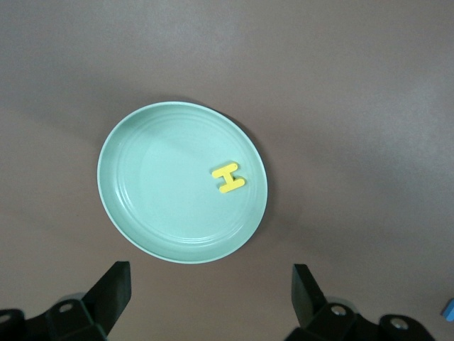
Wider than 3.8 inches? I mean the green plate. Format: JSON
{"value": true}
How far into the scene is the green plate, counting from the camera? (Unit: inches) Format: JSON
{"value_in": 13.7}
